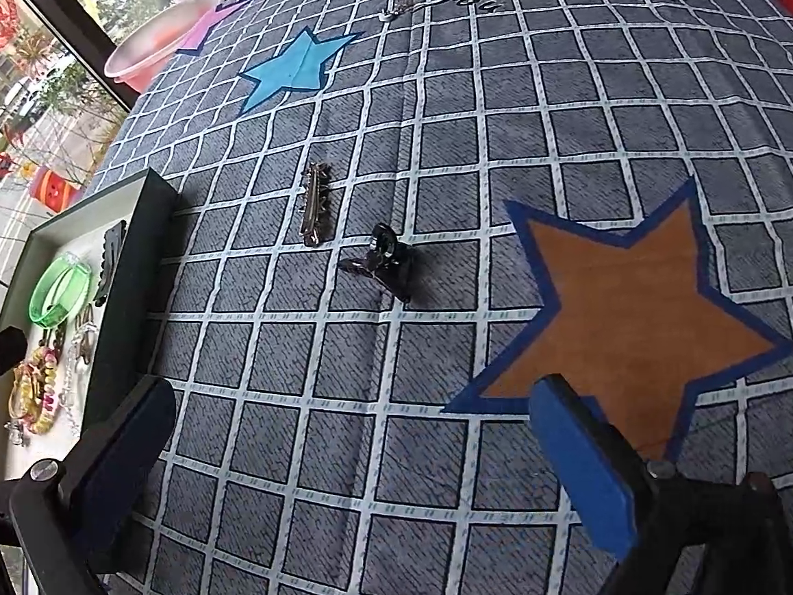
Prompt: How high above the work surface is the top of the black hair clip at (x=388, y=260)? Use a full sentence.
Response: Measured up from the work surface, the highest point of the black hair clip at (x=388, y=260) is at 1.8 centimeters.

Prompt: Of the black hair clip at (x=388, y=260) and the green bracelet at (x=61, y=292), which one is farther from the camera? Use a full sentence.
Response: Of the green bracelet at (x=61, y=292) and the black hair clip at (x=388, y=260), the one farther from the camera is the green bracelet.

